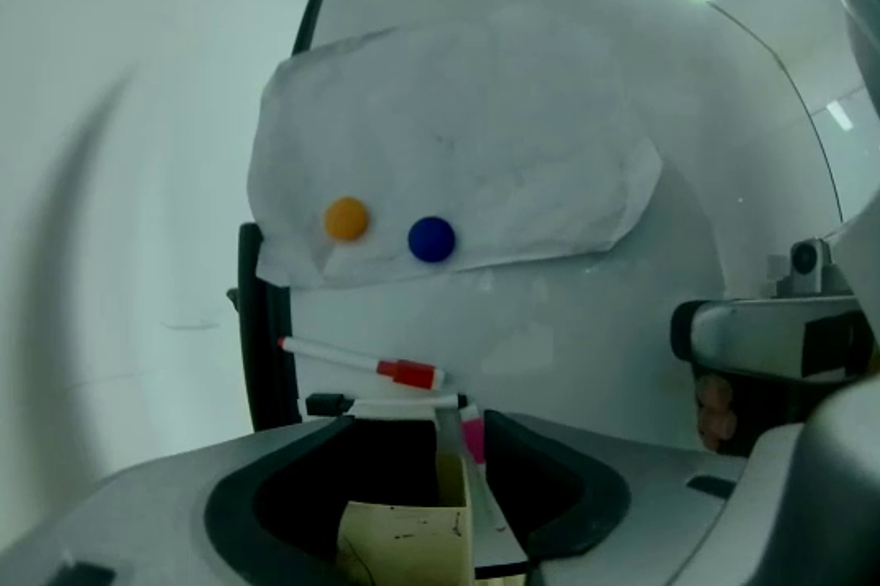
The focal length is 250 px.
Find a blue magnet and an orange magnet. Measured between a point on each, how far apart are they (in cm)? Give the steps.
Blue magnet: pixel (432, 240), depth ≈ 15.0 cm
Orange magnet: pixel (347, 217), depth ≈ 15.8 cm
Gap in the image plane ≈ 5.9 cm
Depth gap = 15.8 - 15.0 = 0.8 cm
Distance = √(gap in the image plane² + depth gap²) = √(5.9² + 0.8²) = 6.0 cm
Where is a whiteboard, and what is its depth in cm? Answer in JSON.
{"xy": [573, 348], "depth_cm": 15.0}
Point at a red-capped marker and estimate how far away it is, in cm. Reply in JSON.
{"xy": [370, 365], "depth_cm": 16.1}
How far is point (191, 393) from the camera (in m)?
0.342
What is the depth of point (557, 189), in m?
0.139
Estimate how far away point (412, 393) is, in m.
0.161
